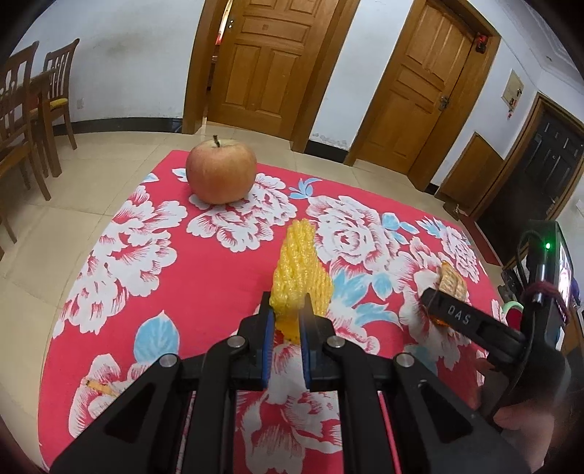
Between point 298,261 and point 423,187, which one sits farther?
point 423,187

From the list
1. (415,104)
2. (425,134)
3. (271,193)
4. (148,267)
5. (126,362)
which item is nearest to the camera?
(126,362)

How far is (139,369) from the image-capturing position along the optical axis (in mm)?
99

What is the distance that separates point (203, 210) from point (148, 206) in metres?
0.061

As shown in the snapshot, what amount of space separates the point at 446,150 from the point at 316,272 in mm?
2283

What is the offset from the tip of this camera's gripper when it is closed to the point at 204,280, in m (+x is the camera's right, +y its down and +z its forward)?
(-0.063, -0.005, 0.028)

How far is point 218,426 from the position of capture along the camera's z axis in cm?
3.9

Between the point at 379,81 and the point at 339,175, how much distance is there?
0.827 meters

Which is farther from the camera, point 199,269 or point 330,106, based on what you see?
point 330,106

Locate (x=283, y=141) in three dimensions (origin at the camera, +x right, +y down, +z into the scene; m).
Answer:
(-0.048, -0.842, 1.762)

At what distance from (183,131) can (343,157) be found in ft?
4.326

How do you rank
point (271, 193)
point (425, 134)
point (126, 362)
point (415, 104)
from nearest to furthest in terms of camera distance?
point (126, 362)
point (271, 193)
point (415, 104)
point (425, 134)

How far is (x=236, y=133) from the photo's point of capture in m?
1.661

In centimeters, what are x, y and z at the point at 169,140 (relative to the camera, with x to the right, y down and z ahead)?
(-87.7, -74.3, 136.3)

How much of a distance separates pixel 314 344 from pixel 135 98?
1980 millimetres

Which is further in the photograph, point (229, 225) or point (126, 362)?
point (229, 225)

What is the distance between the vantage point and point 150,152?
120.3 cm

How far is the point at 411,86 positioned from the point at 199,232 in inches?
85.06

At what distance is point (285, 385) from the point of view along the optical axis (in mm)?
122

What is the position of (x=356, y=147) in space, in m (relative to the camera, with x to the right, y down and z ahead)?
(0.557, -0.774, 1.675)

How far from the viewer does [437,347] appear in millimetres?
167

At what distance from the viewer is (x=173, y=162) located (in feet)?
0.833

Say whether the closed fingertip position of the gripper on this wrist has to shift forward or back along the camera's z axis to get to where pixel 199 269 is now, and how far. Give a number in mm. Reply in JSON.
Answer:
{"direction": "forward", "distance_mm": 33}

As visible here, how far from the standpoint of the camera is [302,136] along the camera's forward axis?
5.258ft

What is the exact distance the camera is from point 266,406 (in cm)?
10.9

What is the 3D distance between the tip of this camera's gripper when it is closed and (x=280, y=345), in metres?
0.038

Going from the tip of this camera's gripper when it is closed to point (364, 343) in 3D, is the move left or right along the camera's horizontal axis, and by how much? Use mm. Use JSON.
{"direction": "right", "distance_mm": 59}
